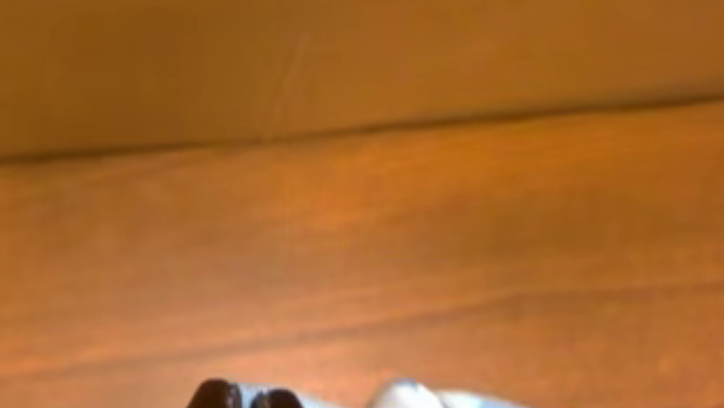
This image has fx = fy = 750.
* **which nearer point (155,130) or point (1,406):** point (1,406)
* **point (1,406) / point (155,130) distance:** 0.224 metres
* **dist point (665,356) to point (577,227):** 0.116 metres
* **point (577,227) camera distance:** 0.654 metres
* **line length point (224,289) to point (257,141):** 0.132 metres
* **measured depth of point (455,224):** 0.626 metres
* **point (665,356) distance to camera:** 0.618 metres
